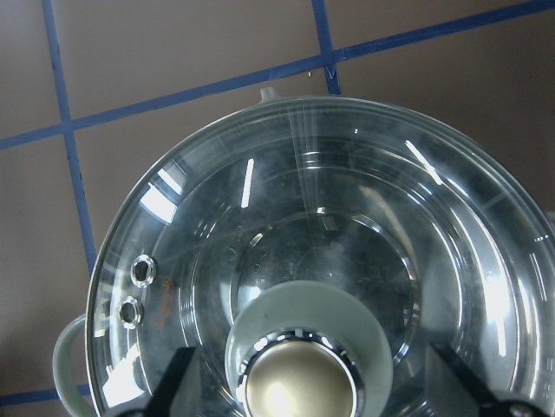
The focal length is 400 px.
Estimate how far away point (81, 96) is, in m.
0.365
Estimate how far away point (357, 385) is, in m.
0.137
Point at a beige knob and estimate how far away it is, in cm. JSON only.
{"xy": [297, 380], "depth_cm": 13.7}
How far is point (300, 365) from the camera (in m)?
0.138
